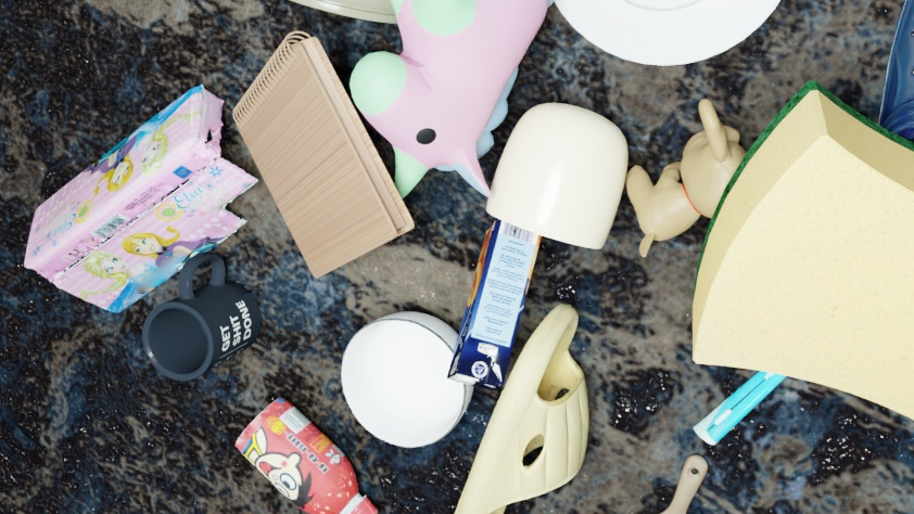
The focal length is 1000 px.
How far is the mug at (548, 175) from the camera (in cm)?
78.5
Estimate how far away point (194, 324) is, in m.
0.861
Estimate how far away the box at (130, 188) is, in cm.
92.2
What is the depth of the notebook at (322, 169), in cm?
80.4
